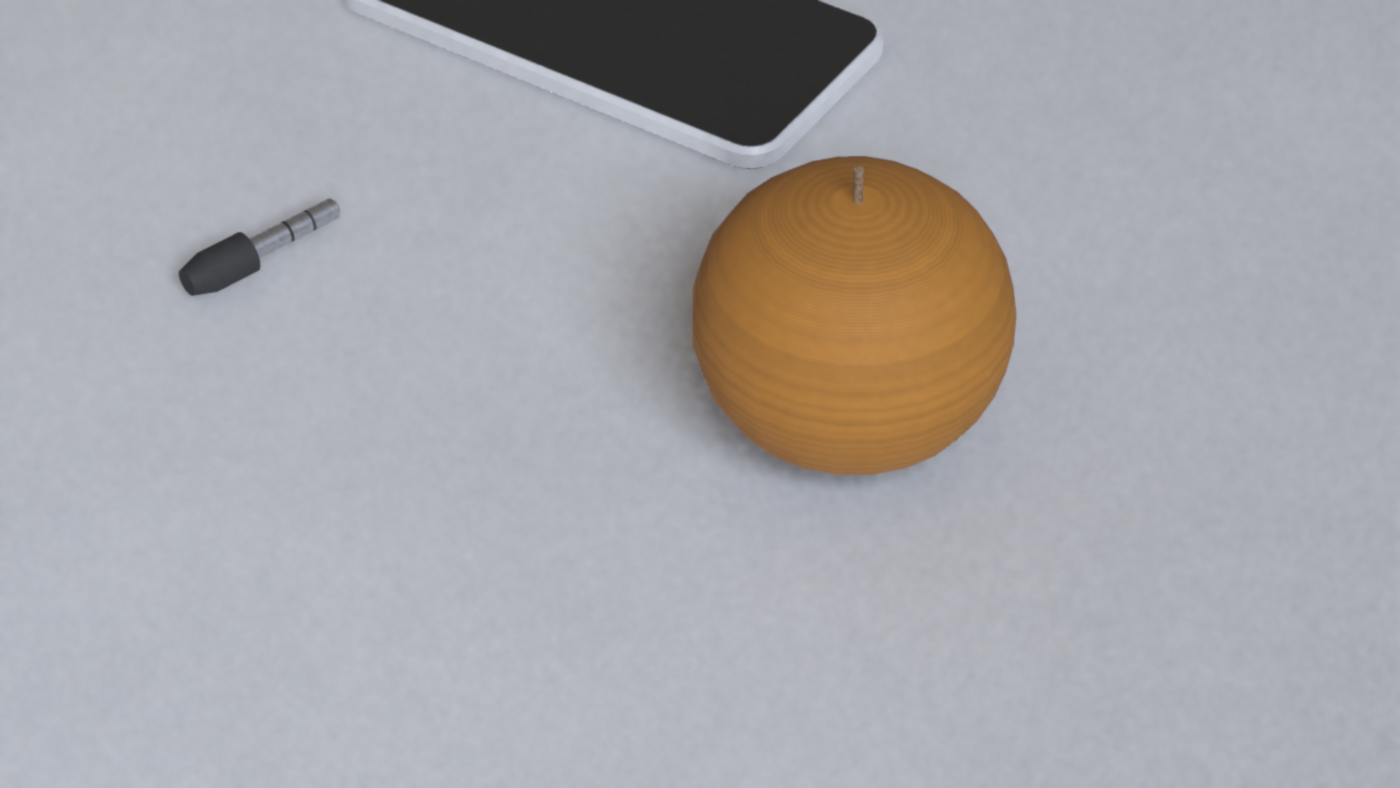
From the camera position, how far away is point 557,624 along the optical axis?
0.754 m

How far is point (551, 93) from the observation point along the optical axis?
0.910 meters

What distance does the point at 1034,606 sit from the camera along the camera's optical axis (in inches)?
29.84

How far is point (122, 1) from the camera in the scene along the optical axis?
3.101 feet

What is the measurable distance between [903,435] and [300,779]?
0.558 feet

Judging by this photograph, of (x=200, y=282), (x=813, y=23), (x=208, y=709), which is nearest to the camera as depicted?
(x=208, y=709)

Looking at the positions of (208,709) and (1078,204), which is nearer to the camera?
(208,709)

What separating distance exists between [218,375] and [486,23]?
0.162 m

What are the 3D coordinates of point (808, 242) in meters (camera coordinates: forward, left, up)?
(0.746, -0.027, 0.037)

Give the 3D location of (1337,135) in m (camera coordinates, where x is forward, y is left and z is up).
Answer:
(0.894, -0.188, 0.076)

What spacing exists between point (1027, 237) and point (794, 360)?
0.142 m

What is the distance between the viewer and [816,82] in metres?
0.900

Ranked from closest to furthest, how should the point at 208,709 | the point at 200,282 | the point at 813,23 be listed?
the point at 208,709, the point at 200,282, the point at 813,23

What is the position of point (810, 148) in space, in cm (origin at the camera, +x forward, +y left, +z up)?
(89.0, -3.2, 7.2)

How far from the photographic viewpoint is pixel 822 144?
0.892m

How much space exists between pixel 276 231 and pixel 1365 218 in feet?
1.015

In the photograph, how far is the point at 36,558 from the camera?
77.2cm

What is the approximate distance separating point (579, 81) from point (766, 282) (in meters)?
0.176

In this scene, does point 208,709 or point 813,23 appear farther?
point 813,23

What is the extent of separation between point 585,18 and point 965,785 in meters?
0.309

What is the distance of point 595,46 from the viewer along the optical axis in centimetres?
91.3

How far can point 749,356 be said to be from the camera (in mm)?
750
